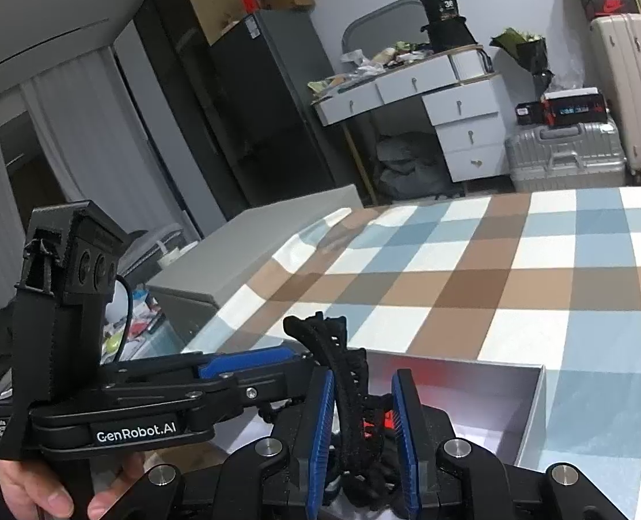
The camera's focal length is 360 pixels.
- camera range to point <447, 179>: 1764 mm
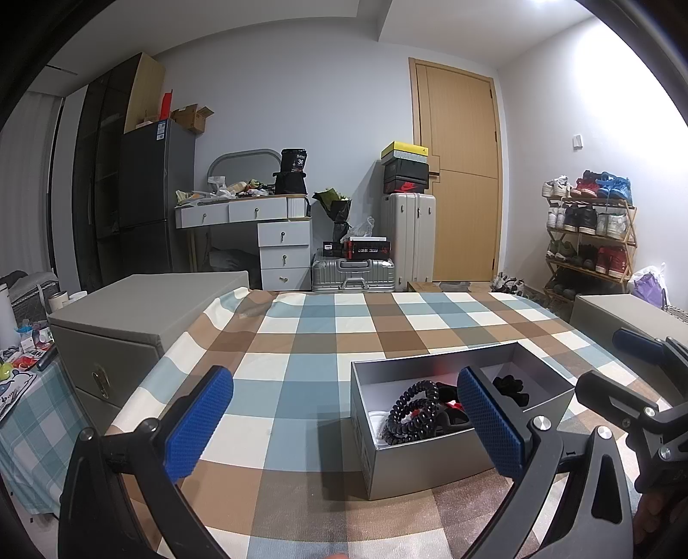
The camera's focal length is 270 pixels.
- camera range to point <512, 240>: 2114 mm
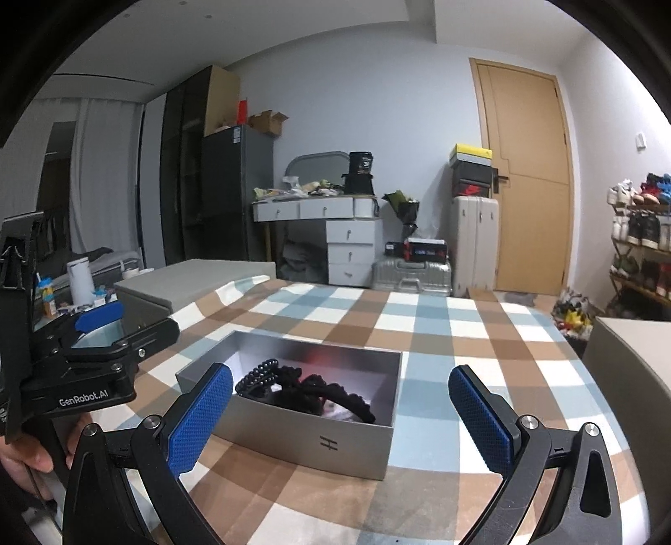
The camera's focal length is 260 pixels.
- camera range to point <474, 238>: 1457 mm
